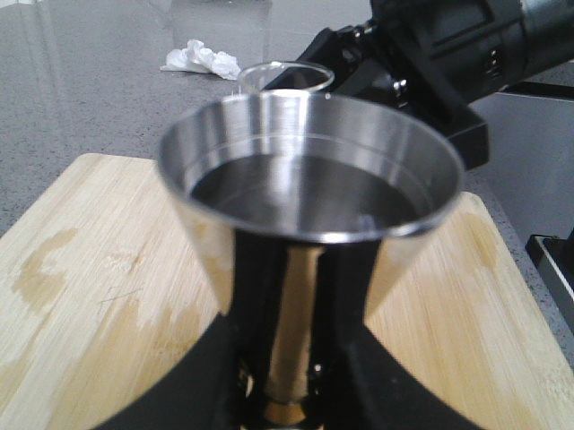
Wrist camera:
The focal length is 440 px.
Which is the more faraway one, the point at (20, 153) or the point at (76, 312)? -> the point at (20, 153)
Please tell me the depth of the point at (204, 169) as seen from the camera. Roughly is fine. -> 0.08 m
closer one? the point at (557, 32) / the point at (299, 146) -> the point at (299, 146)
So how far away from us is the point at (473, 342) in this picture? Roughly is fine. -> 0.20 m
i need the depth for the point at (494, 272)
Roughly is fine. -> 0.24 m
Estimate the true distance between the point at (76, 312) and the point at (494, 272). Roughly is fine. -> 0.21 m
